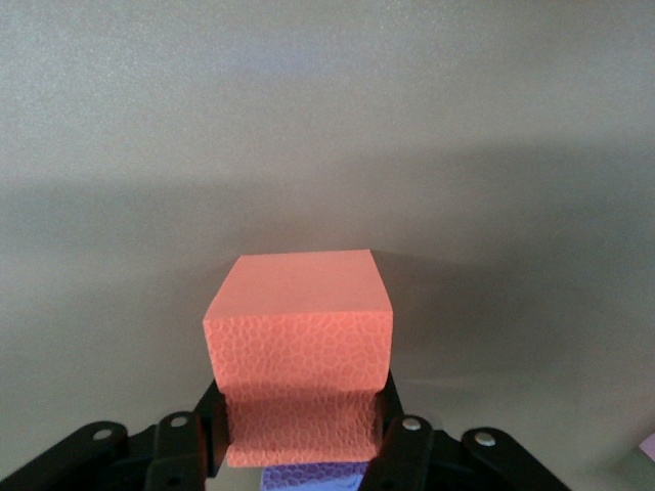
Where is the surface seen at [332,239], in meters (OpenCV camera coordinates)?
(0.001, -0.004, 0.173)

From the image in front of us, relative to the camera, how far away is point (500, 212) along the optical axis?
173 mm

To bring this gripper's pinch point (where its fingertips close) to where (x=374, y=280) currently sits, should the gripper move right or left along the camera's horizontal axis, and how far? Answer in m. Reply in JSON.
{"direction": "right", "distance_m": 0.026}

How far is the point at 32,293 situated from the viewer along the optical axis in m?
0.176

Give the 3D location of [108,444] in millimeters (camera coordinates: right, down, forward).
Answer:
(-57, 50, 102)

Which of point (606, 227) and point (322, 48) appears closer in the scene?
point (322, 48)

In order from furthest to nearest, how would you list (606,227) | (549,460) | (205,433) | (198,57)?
1. (549,460)
2. (606,227)
3. (198,57)
4. (205,433)

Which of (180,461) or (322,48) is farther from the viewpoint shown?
(322,48)

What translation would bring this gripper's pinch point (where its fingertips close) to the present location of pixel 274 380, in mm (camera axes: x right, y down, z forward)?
(-7, -21, -39)

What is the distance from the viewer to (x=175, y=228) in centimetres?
16.9

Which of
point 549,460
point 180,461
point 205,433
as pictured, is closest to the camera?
point 180,461

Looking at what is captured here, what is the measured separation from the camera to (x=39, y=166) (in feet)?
0.521

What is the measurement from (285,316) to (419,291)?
84 millimetres

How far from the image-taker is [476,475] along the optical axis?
101 millimetres

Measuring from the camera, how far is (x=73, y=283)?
0.175 metres

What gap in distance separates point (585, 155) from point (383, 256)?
0.095 meters

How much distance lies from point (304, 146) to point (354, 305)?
0.234 ft

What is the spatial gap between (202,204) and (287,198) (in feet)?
0.117

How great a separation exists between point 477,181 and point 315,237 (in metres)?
0.073

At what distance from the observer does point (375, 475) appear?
0.285 feet

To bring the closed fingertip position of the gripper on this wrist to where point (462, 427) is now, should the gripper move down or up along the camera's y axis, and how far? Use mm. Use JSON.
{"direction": "down", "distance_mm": 32}

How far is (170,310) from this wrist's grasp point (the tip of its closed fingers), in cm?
7.4

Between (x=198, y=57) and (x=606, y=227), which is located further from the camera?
(x=606, y=227)

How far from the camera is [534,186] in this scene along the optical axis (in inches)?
6.68

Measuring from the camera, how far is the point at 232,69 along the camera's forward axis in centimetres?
15.0

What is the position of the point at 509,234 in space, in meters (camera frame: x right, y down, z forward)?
(0.080, -0.007, 0.176)

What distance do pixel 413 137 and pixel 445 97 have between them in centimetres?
1.9
